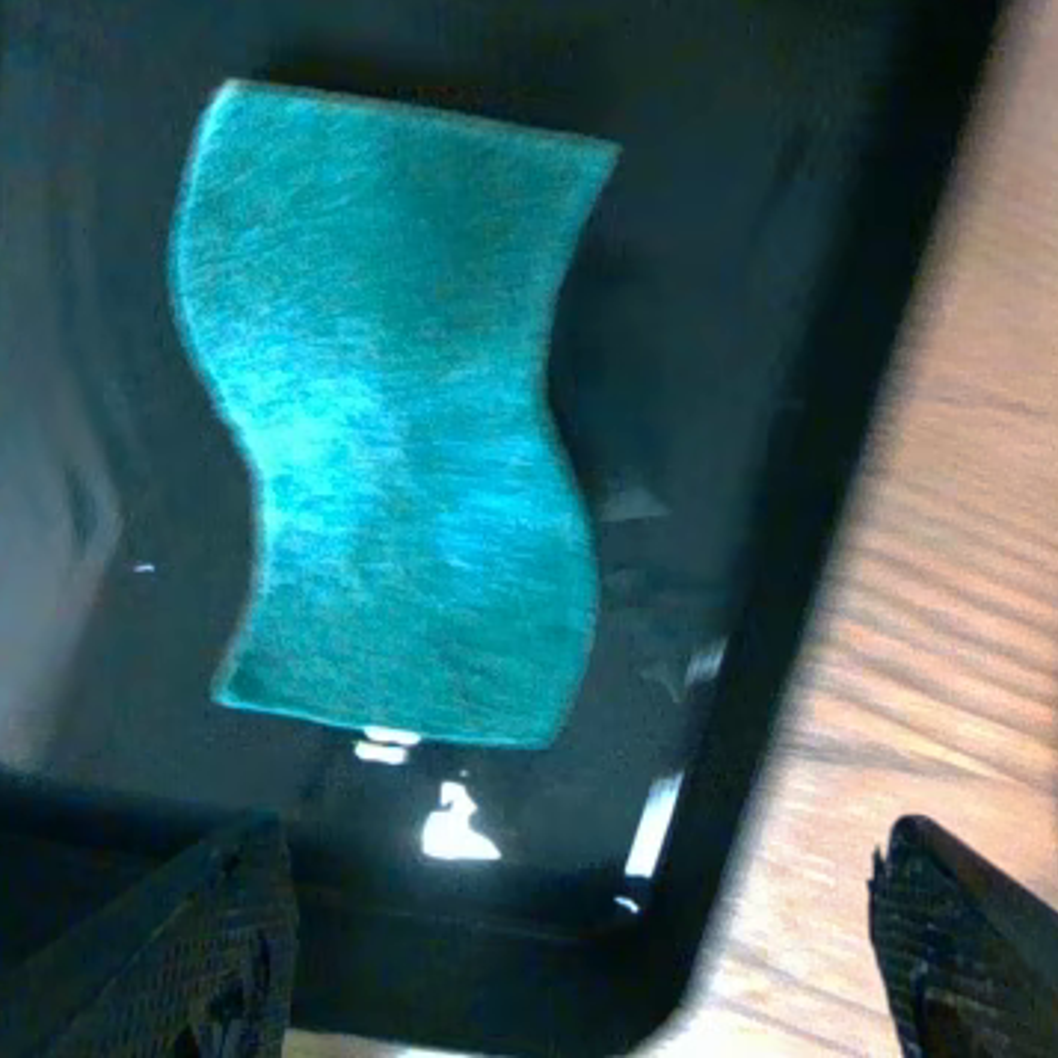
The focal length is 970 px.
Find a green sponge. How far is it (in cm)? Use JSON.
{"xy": [377, 229], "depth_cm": 16.5}
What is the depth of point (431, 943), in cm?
22.1
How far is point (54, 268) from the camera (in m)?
0.185
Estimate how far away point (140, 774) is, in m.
0.216
